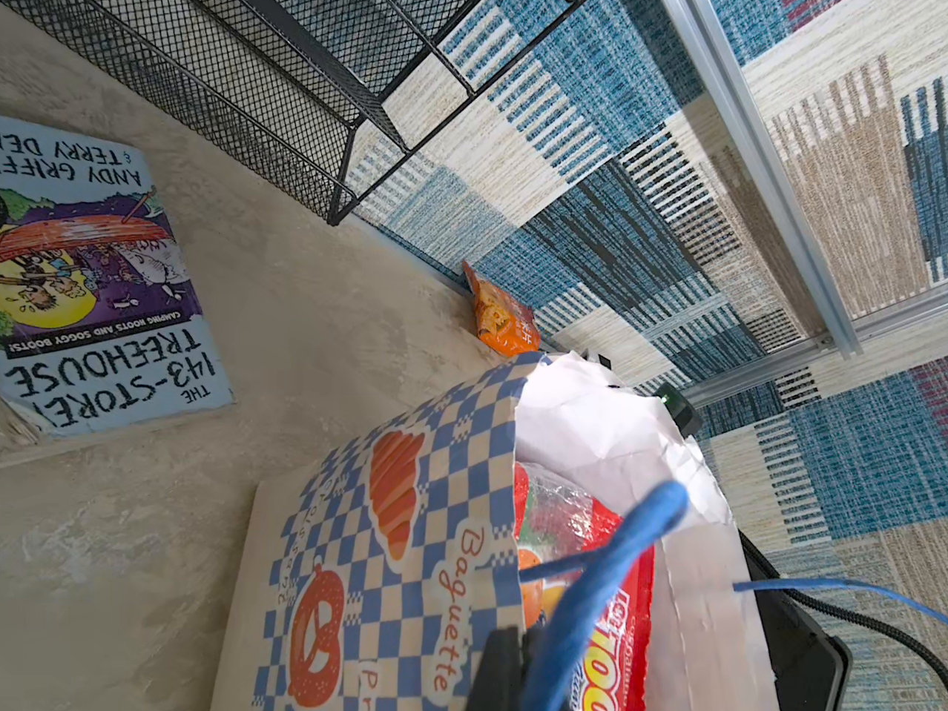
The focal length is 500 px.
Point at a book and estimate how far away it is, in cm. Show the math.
Pixel: (82, 344)
Opposite edges: (15, 119), (111, 436)
Size in the image = √((111 − 15)² + (436 − 119)²) = 331 px
Real size ≈ 20.0 cm
Depth = focal length × real size ÷ size in the image = 500 × 20.0 ÷ 331 = 30.2 cm
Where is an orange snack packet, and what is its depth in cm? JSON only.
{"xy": [508, 332], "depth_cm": 66.2}
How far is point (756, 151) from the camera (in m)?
0.506
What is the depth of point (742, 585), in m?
0.314
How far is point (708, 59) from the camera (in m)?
0.429
